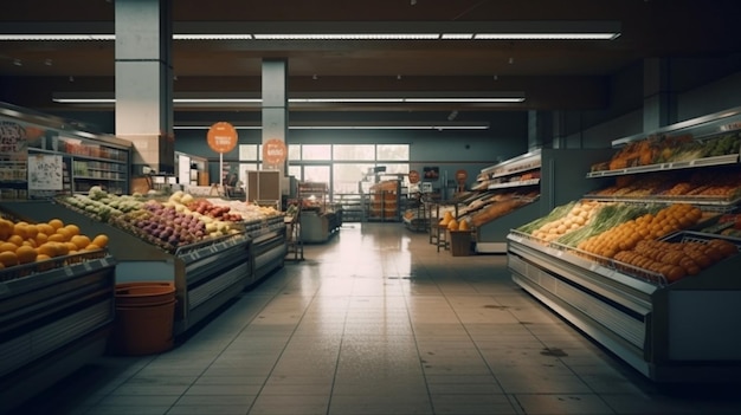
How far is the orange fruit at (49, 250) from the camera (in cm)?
344.5
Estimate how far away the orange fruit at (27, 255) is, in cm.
319.0
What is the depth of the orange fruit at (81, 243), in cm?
389.7
